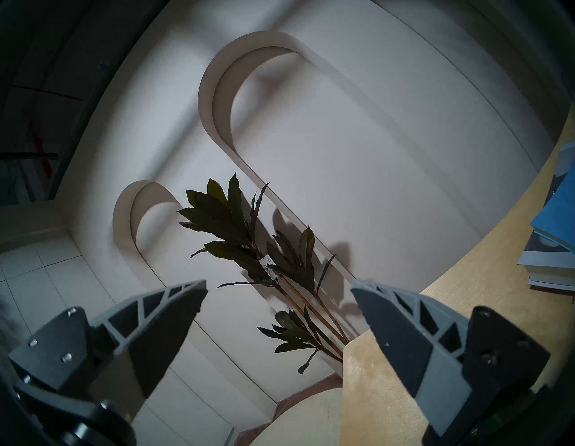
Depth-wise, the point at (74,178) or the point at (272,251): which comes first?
point at (272,251)
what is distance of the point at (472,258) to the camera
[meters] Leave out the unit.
0.37
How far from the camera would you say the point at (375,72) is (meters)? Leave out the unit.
1.08
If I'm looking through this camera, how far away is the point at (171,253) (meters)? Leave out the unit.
1.79
